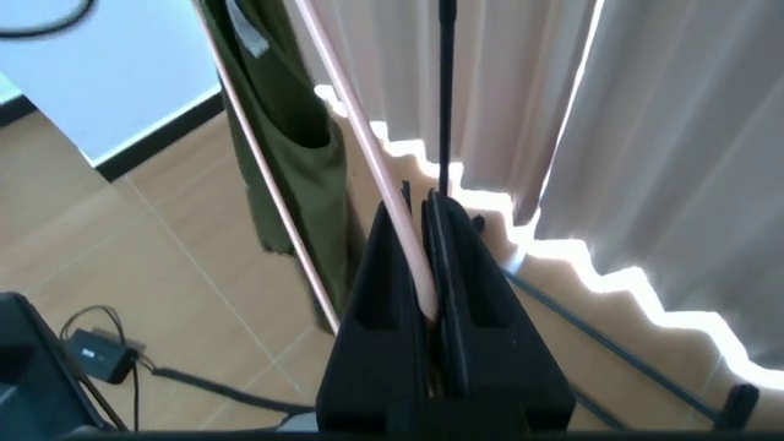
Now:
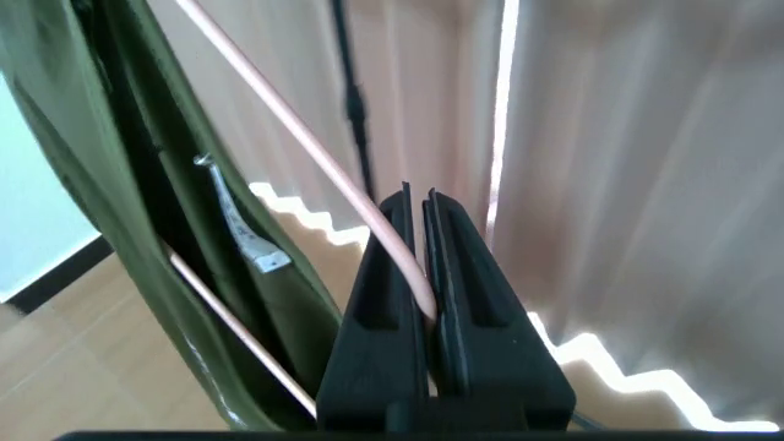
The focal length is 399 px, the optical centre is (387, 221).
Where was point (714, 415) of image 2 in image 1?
[751, 359]
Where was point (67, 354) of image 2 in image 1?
[145, 220]
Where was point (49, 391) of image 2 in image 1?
[130, 247]
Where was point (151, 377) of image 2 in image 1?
[214, 249]
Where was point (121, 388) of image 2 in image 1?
[189, 255]
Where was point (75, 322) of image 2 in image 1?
[151, 194]
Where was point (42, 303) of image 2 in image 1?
[124, 173]
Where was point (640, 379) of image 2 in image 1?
[681, 316]
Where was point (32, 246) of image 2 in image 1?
[116, 121]
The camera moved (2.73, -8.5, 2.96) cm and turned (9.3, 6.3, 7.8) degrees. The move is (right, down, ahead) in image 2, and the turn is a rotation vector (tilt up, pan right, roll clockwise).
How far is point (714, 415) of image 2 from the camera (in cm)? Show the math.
Same point in image 1: (751, 359)
Lens distortion: small
Without the rotation = (751, 359) rotated by (-9.3, -6.3, -7.8) degrees = (714, 372)
Disparity in y = 372 - 415 = -43 px
Pixels from centre = 372 - 221 = 151 px
Depth = (focal length * move down - pixels from centre * move ahead) / disparity = (399 * (-8.5) - 151 * 2.96) / (-43) = (-3391.5 - 446.96) / (-43) = -3838.46 / (-43) = 89.3 cm
